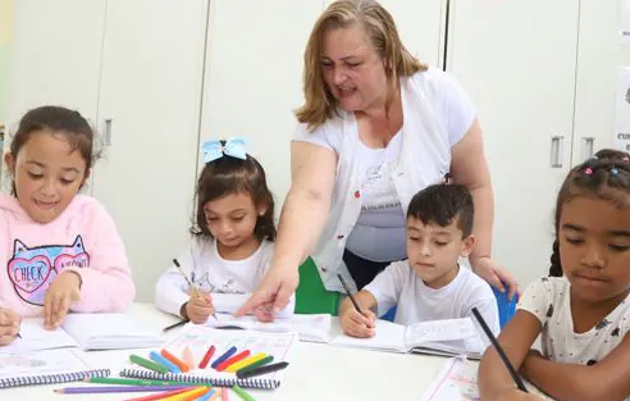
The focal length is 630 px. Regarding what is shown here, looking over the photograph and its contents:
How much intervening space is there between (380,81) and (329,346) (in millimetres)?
740

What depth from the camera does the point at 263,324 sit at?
3.95 feet

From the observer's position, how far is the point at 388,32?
1557 millimetres

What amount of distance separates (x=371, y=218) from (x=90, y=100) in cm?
206

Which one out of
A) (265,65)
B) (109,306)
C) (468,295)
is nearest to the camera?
(109,306)

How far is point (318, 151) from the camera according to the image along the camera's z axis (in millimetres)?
1630

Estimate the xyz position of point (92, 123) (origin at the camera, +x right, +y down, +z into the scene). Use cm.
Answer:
(-112, -39, 315)

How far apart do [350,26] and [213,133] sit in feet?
5.29

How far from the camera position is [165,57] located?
307 centimetres

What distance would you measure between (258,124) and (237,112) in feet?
0.39

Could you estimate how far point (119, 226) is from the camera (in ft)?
10.2

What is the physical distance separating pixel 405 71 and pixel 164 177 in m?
1.76

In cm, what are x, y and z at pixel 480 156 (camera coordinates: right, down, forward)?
(45, -12, 173)

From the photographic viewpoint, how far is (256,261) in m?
1.72

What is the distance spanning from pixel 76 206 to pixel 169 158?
171cm

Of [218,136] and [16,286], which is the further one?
[218,136]

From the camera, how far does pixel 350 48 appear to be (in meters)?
1.50

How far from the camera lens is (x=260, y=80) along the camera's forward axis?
296 cm

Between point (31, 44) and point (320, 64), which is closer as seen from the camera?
point (320, 64)

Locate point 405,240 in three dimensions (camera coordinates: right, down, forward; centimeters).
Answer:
(24, 11, 171)

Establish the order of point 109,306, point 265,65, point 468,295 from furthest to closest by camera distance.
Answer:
point 265,65 → point 468,295 → point 109,306

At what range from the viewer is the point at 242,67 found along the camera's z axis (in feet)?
9.76

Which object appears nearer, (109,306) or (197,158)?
(109,306)
